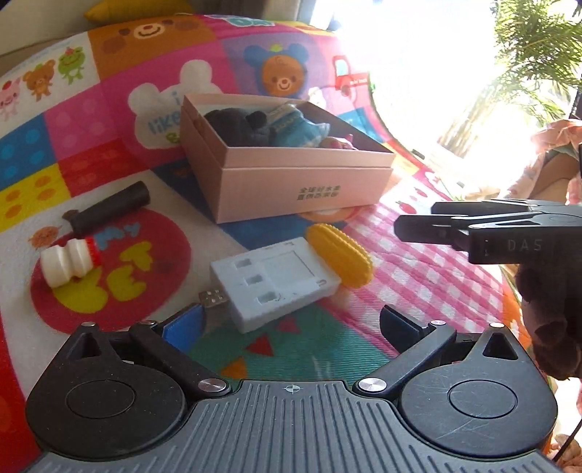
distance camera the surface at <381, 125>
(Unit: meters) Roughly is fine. I'd say 0.58 m.
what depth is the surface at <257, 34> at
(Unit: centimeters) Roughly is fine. I'd say 37 cm.
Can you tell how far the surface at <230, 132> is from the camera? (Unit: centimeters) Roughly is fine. Roughly 24 cm from the viewpoint.
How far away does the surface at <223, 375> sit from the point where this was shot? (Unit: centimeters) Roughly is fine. Somewhere near 13 cm.
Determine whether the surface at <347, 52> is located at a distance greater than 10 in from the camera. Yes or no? yes
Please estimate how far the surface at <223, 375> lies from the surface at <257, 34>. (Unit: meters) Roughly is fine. It's about 0.49 m.
